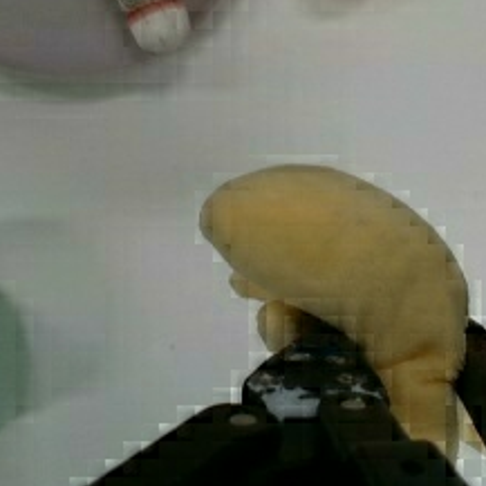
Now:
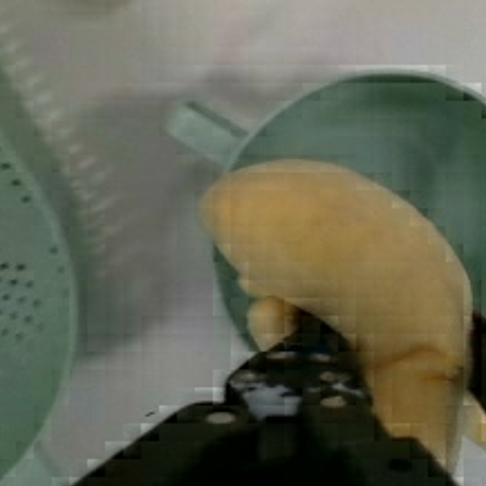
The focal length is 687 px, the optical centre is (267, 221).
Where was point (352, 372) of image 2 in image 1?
on the gripper
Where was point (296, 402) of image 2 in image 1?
on the gripper
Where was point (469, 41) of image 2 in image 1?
out of view
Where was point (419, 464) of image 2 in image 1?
on the gripper
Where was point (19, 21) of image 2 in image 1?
out of view
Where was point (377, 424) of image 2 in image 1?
on the gripper
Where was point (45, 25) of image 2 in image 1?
out of view
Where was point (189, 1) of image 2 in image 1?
out of view
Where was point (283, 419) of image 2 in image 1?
on the gripper
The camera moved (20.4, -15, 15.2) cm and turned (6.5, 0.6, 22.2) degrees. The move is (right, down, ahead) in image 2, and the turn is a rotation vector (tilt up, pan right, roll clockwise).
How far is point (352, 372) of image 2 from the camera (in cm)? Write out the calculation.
In image 1: it moves with the camera, so can't triangulate
Depth by eye ≈ 13.0 cm
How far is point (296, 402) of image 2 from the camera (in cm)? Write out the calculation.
In image 1: it moves with the camera, so can't triangulate
Depth by eye ≈ 11.3 cm
